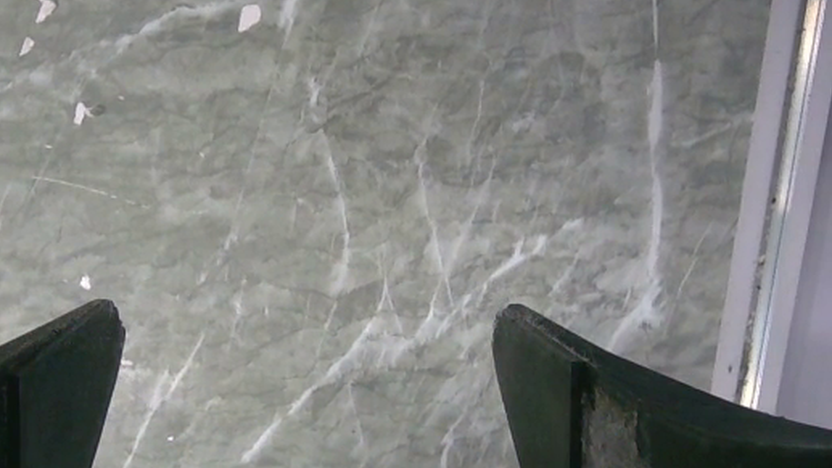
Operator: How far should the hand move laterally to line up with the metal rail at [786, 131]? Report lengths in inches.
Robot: Right: 7.2 inches.
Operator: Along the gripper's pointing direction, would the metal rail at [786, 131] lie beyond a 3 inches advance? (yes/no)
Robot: Yes.
